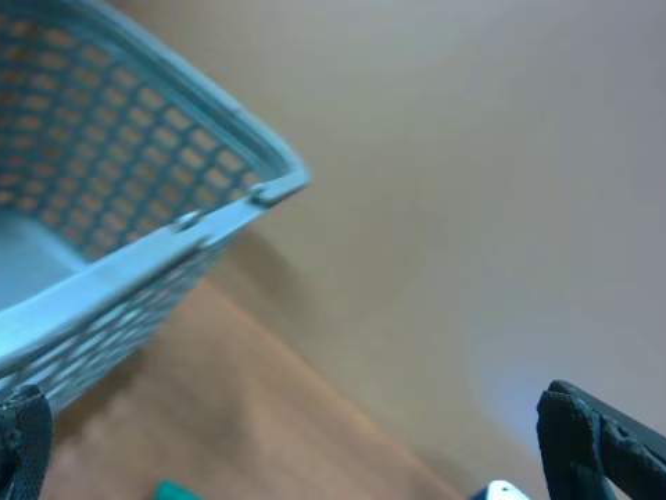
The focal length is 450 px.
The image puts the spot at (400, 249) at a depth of 615 mm.
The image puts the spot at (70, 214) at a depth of 494 mm.
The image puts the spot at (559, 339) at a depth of 600 mm.
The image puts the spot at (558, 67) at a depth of 523 mm.
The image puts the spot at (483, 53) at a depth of 535 mm.
